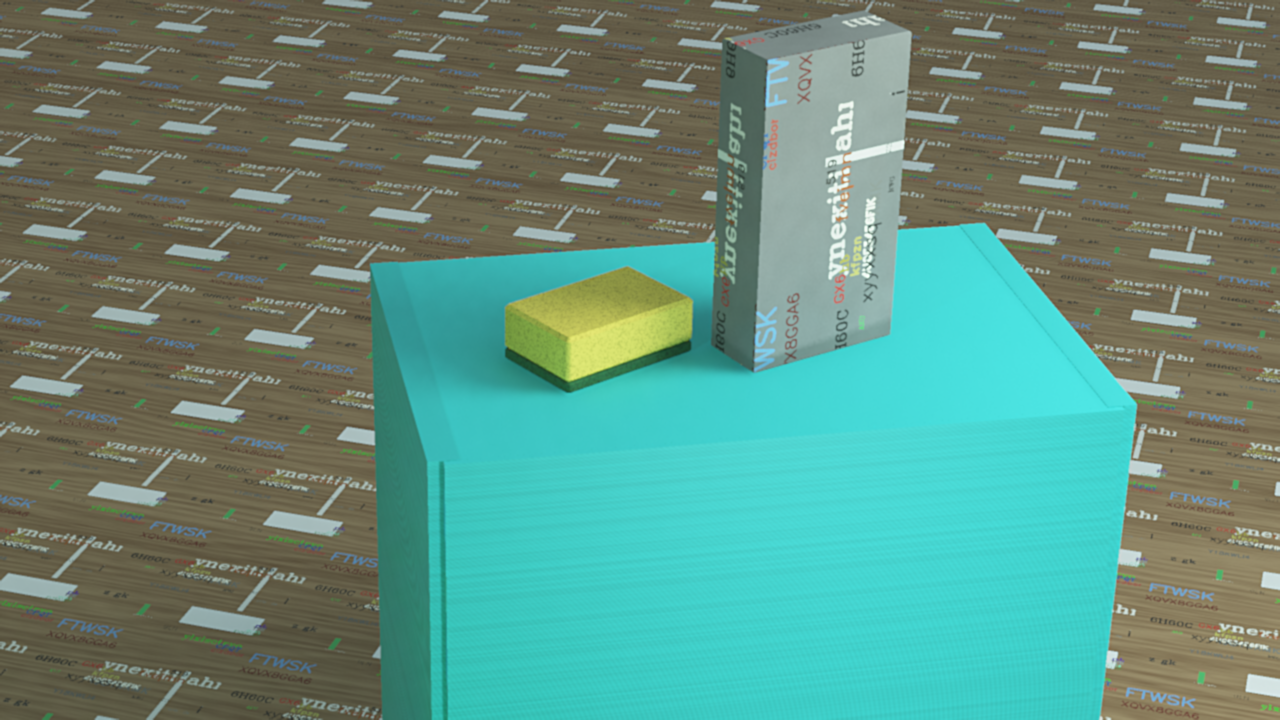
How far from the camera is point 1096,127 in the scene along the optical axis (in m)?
3.051

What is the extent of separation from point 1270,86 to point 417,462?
82.97 inches

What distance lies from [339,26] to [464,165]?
1.665 ft

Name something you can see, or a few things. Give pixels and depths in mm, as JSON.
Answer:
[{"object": "sponge", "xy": [598, 328], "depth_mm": 1348}]

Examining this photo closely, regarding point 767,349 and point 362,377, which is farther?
point 362,377

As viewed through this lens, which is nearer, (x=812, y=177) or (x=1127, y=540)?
(x=812, y=177)

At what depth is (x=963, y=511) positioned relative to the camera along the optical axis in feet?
4.438

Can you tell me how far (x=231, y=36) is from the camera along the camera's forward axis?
3279 mm

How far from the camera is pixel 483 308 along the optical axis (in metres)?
1.442

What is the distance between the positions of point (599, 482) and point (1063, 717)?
1.032ft

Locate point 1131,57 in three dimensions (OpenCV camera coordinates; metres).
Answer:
(0.623, -0.383, 3.278)

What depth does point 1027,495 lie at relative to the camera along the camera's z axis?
135.7cm

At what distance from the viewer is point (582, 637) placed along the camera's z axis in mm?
1337

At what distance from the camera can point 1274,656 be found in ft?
6.609

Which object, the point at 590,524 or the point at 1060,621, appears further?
the point at 1060,621

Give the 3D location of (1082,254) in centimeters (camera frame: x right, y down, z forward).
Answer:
(46.4, -11.1, 271.2)

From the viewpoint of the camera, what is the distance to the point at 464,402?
4.389ft

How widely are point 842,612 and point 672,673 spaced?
95mm
